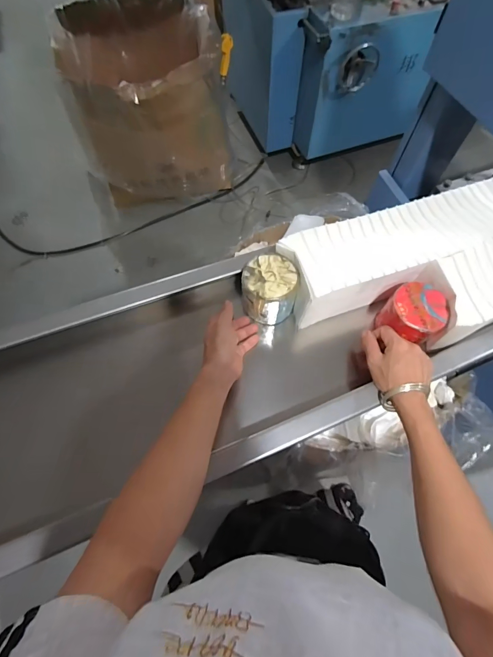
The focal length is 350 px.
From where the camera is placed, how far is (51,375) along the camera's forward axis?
58.4 cm

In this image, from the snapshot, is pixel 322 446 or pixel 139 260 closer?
pixel 322 446

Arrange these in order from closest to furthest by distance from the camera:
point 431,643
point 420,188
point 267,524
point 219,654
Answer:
point 219,654 < point 431,643 < point 267,524 < point 420,188

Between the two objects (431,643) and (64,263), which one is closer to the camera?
(431,643)

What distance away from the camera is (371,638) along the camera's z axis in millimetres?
253

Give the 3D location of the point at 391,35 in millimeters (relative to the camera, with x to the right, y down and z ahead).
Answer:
(581, -1178, 1234)

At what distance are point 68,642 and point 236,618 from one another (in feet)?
0.359

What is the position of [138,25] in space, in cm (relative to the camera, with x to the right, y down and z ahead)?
(-48.8, -138.6, 147.5)

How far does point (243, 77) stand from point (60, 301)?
4.663ft

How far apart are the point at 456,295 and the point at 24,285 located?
5.866 feet

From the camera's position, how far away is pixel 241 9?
1.426 metres

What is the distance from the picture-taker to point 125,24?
1462 mm

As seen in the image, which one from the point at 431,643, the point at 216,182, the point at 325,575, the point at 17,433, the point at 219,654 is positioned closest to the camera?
the point at 219,654

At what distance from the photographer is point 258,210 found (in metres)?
1.751

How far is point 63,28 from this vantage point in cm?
140.7

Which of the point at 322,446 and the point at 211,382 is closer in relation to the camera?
the point at 211,382

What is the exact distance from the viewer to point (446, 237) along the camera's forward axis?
53.5cm

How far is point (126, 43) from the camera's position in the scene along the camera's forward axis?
4.963 ft

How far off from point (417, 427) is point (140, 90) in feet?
4.392

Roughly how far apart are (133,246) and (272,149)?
34.65 inches

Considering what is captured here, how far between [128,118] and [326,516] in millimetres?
1476

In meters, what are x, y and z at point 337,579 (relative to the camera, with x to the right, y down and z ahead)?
(0.075, 0.198, 0.305)

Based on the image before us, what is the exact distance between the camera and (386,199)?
87.1 centimetres
